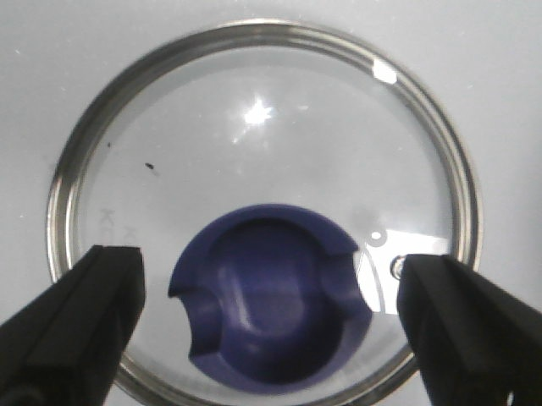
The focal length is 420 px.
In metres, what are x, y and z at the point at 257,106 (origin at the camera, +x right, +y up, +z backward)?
(-0.005, 0.030, -0.160)

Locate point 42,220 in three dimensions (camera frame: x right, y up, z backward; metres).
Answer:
(-0.090, -0.014, -0.166)

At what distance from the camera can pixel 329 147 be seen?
0.164 m

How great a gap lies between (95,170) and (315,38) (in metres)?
0.097

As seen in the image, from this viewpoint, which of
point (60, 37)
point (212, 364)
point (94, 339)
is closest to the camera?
point (94, 339)

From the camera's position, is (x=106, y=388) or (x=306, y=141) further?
(x=306, y=141)

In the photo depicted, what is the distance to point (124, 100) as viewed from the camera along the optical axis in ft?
0.507

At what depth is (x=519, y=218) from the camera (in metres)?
0.174

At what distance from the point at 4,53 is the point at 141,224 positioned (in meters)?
0.078

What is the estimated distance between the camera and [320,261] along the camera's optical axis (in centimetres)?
11.9

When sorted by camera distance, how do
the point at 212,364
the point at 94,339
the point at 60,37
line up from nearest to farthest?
the point at 94,339
the point at 212,364
the point at 60,37

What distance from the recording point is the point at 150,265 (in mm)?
171

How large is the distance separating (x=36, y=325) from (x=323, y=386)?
146 millimetres

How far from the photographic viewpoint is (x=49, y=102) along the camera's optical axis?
6.14 inches

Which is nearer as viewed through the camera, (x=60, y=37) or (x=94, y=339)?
(x=94, y=339)

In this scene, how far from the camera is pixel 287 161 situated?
0.541ft

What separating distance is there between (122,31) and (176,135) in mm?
41

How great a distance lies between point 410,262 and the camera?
0.102 meters

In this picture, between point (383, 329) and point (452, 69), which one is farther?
point (383, 329)

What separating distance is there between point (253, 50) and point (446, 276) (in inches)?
4.03

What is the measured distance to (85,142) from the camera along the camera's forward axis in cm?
15.7

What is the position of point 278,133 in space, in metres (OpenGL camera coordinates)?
(0.003, 0.021, -0.162)

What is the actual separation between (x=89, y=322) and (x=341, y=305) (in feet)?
0.226
